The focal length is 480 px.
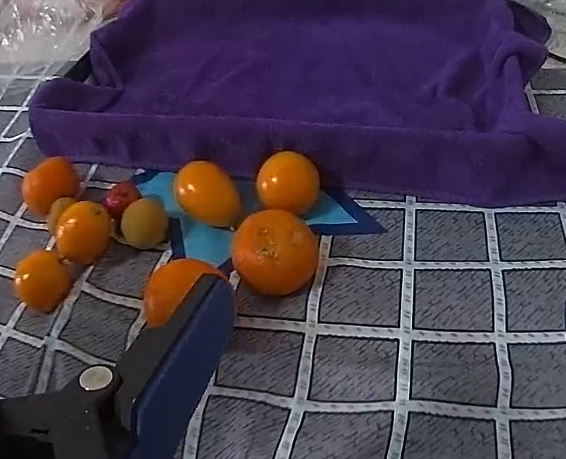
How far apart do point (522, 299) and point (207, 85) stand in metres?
0.264

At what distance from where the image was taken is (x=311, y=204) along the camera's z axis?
25.1 cm

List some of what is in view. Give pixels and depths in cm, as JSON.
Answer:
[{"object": "big orange", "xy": [274, 252], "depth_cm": 21.4}]

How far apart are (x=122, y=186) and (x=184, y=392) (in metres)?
0.201

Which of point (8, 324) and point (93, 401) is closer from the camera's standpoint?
point (93, 401)

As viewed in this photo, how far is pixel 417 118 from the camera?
28.6cm

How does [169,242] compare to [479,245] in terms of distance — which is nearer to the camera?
[479,245]

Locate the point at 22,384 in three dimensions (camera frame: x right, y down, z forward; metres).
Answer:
(-0.135, 0.081, 0.208)

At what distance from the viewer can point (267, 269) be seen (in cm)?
21.4

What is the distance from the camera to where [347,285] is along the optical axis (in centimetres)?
22.6

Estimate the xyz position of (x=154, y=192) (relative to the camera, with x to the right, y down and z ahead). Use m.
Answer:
(-0.080, -0.020, 0.288)

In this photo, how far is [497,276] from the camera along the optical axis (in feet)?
0.694

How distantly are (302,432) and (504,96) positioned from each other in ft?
0.722

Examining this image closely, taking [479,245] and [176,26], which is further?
[176,26]

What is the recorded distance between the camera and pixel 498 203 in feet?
0.780

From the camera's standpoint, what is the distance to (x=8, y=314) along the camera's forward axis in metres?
0.239

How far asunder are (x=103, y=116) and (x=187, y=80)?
95mm

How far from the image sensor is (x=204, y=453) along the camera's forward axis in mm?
183
